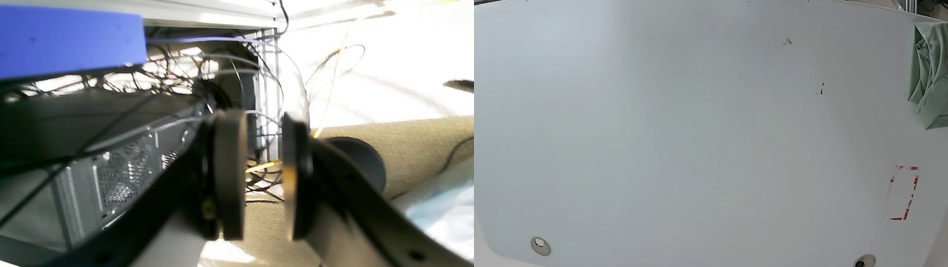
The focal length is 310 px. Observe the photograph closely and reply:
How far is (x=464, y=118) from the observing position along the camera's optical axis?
59.6 cm

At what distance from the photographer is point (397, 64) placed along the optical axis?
0.615 m

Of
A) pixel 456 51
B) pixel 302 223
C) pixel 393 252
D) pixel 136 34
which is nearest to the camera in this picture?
pixel 393 252

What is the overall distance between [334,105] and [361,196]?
2.145 ft

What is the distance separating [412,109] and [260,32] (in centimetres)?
36.6

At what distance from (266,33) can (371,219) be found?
2.119 ft

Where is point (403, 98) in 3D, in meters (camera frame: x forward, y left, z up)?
(0.630, -0.355, 0.074)

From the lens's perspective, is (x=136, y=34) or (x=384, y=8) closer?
(x=136, y=34)

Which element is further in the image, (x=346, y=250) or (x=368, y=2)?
(x=368, y=2)

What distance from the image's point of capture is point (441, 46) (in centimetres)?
57.6

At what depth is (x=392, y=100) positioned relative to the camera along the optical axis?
639 mm

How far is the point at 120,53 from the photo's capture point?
0.245 metres

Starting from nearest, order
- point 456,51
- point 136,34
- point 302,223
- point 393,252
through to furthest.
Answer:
point 393,252 → point 302,223 → point 136,34 → point 456,51

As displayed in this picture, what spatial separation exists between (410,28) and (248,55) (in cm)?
33.7

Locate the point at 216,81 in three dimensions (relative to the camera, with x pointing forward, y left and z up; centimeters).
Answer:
(73.6, 4.5, 12.3)

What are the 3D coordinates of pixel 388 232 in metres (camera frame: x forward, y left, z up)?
(0.060, -0.032, -0.021)

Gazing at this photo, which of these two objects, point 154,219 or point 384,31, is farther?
point 384,31

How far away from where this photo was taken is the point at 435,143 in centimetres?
63.1

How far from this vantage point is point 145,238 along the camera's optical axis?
6.3cm

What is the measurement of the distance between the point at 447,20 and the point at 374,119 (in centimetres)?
23.1

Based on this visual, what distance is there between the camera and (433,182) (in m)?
0.576

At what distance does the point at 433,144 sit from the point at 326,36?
0.330 metres

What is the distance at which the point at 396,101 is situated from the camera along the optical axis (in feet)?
2.089
